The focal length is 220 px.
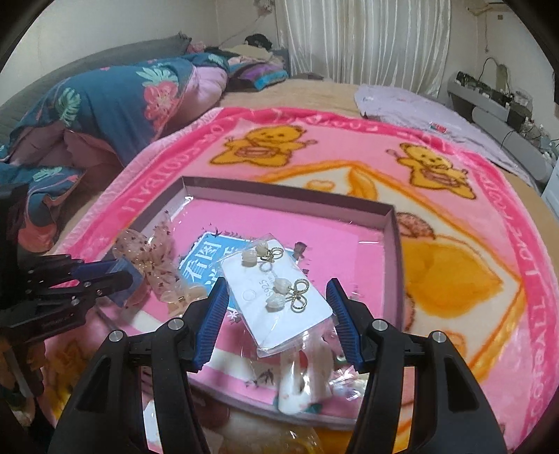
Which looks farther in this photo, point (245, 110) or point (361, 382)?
point (245, 110)

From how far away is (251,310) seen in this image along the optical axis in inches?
4.01

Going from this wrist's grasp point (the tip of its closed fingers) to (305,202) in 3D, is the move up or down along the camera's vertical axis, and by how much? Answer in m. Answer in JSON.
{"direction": "up", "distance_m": 0.070}

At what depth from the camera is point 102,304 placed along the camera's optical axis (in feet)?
0.604

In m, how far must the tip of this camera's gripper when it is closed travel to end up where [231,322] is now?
0.081

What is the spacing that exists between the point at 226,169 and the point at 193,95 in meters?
0.410

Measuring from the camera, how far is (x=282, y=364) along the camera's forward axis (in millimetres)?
129

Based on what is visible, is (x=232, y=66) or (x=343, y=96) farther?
(x=232, y=66)

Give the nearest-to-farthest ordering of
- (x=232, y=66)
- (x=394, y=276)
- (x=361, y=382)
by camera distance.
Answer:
(x=361, y=382), (x=394, y=276), (x=232, y=66)

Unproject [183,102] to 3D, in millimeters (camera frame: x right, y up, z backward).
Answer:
(-273, 371, -500)

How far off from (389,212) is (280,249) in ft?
0.554

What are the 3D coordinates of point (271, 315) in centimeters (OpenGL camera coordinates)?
(-0.3, -4.1, -9.8)

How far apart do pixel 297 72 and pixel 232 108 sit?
6.998ft

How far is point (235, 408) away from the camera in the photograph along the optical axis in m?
0.099

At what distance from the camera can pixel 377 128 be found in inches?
18.45

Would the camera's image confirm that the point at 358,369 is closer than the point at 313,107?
Yes

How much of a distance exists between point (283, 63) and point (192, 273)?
7.914ft

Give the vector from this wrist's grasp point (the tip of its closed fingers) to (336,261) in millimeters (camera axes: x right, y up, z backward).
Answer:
(61, 3, -90)

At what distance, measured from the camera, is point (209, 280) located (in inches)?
8.22

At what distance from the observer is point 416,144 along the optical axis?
428mm

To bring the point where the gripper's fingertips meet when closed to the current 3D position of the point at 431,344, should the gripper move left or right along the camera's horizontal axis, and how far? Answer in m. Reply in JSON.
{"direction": "right", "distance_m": 0.054}

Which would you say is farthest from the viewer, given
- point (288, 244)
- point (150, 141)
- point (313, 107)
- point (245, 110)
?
point (313, 107)

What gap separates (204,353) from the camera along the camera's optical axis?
0.066 metres

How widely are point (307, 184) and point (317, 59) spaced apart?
98.42 inches

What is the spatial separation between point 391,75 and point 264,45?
151.2 centimetres

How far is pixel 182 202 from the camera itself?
31.1 cm

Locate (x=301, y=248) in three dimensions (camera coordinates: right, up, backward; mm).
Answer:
(27, -21, -235)
